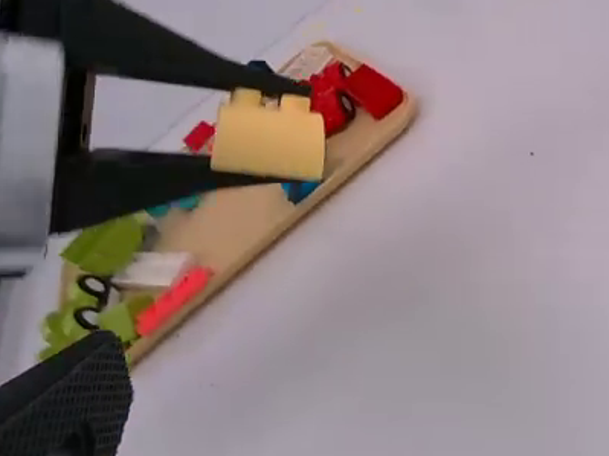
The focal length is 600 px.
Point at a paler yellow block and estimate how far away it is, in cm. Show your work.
Position in the image: (260, 141)
Opposite edges: (217, 128), (323, 141)
Apparent size = √((323 − 217)² + (141 − 128)²) = 107 px
Real size ≈ 3.1 cm
Depth = focal length × real size ÷ apparent size = 600 × 3.1 ÷ 107 = 17.4 cm
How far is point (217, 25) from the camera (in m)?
0.758
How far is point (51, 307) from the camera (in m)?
0.614
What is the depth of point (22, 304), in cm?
65.5
